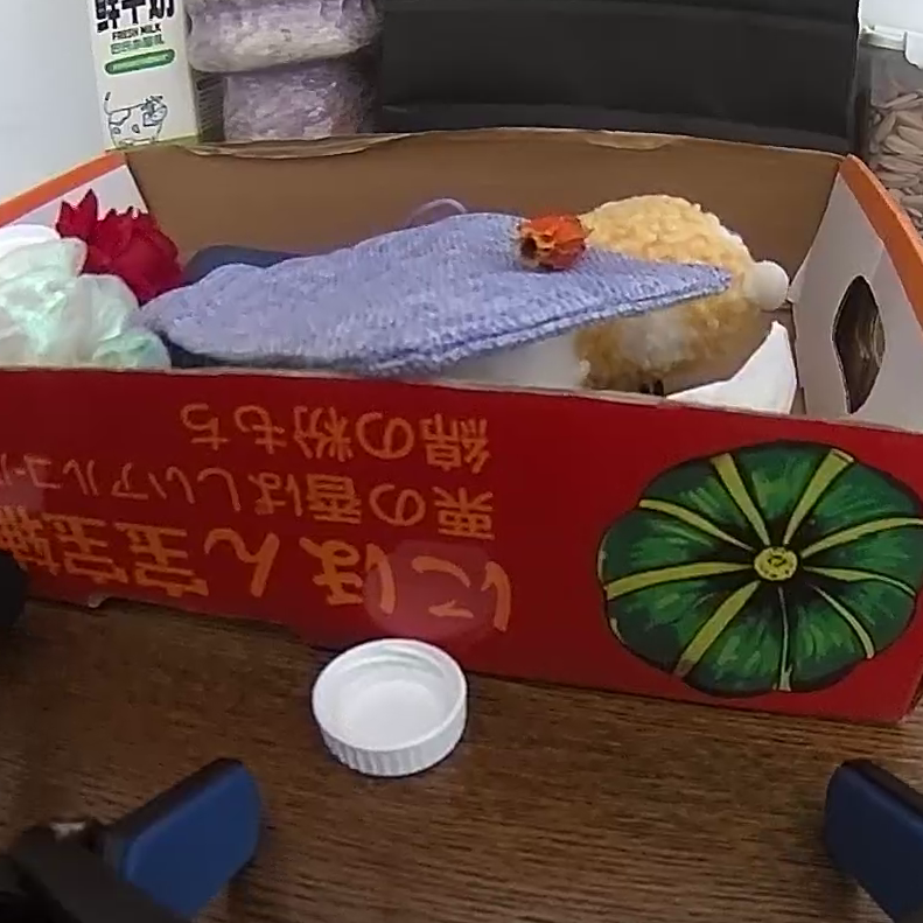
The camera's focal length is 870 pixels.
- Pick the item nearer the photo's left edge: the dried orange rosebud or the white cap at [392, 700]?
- the white cap
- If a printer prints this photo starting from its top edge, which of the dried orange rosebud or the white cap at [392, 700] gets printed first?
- the dried orange rosebud
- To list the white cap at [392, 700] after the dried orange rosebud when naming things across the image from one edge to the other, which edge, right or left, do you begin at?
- right
